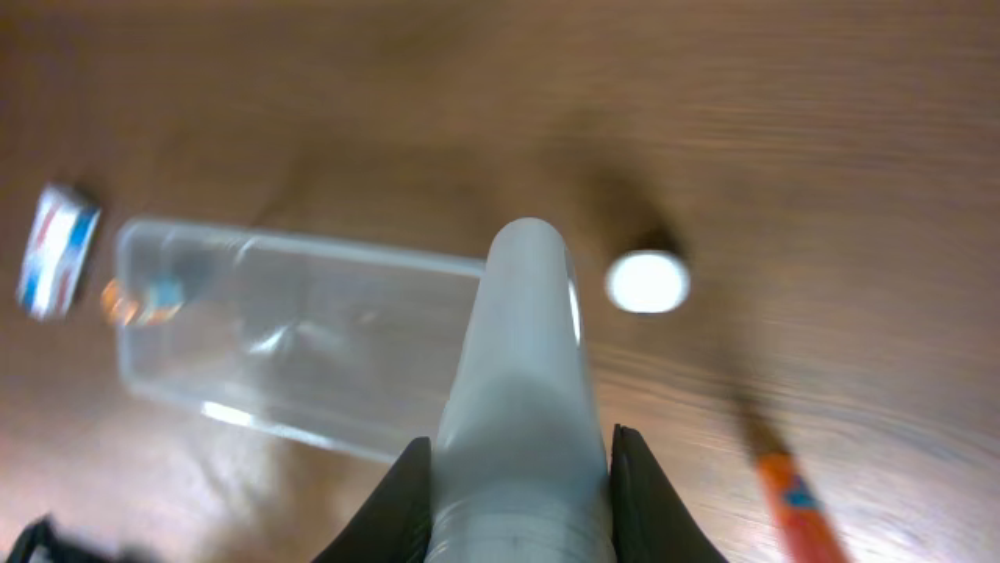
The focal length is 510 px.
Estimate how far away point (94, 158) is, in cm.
50.9
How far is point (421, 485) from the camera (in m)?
0.078
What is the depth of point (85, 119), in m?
0.507
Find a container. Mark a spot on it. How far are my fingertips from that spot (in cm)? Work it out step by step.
Where the fingertips would meet: at (494, 466), depth ≈ 9.5 cm
Container: at (297, 338), depth ≈ 45.4 cm
Forward = object depth − fingertip depth = 45.4 − 9.5 = 35.9 cm
Right of the fingertips ≈ -17.7 cm
Down from the fingertips ≈ 1.8 cm
Distance = √(forward² + right² + down²) = √(35.9² + (-17.7)² + 1.8²) = 40.1 cm
